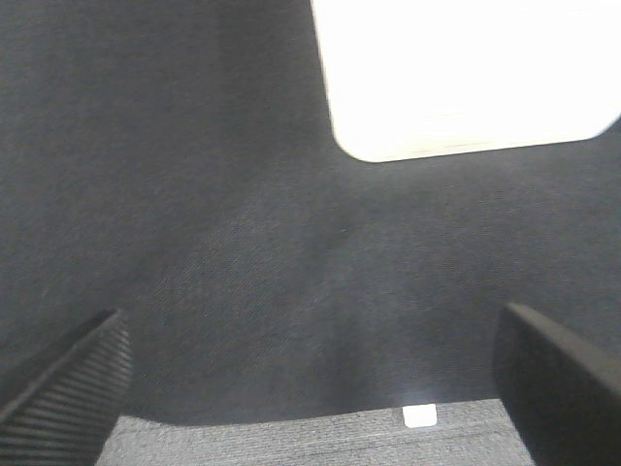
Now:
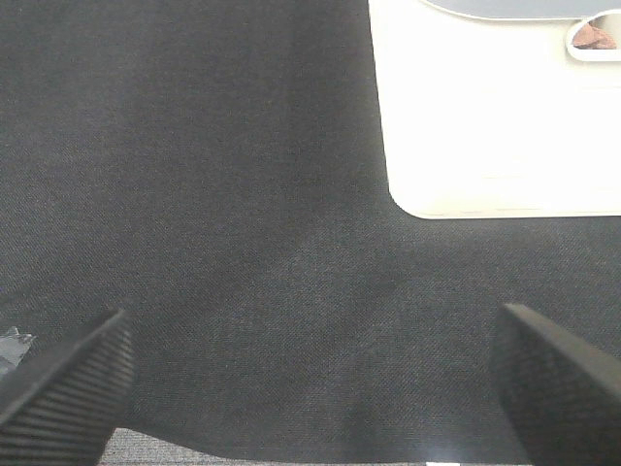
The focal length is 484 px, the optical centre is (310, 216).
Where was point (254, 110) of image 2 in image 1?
[182, 53]
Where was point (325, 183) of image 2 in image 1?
[267, 132]
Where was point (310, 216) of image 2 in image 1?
[253, 169]
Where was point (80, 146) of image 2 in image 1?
out of view
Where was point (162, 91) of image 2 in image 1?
[75, 39]
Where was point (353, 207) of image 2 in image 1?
[298, 155]
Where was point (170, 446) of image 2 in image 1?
[126, 423]
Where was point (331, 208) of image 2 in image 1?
[275, 158]
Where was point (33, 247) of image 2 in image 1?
out of view
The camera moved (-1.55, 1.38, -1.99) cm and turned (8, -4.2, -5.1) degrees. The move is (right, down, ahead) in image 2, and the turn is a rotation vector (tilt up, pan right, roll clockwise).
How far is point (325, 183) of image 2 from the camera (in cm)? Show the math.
Same point in image 1: (267, 132)
Lens distortion: small
Without the rotation = (267, 132) rotated by (-8, 4.2, 5.1) degrees = (307, 199)
Disparity in x = 307 - 325 = -18 px
Pixels from centre = 307 - 310 = -3 px
Depth = (focal length · move right - pixels from centre · move ahead) / disparity = (484 · (-1.55) - (-3) · (-1.99)) / (-18) = (-750.2 - 5.97) / (-18) = -756.17 / (-18) = 42.0 cm
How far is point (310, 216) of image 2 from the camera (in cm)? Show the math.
Same point in image 1: (253, 169)
Lens distortion: small
Without the rotation = (253, 169) rotated by (-8, 4.2, 5.1) degrees = (290, 233)
Disparity in x = 290 - 310 = -20 px
Pixels from centre = 290 - 310 = -20 px
Depth = (focal length · move right - pixels from centre · move ahead) / disparity = (484 · (-1.55) - (-20) · (-1.99)) / (-20) = (-750.2 - 39.8) / (-20) = -790 / (-20) = 39.5 cm
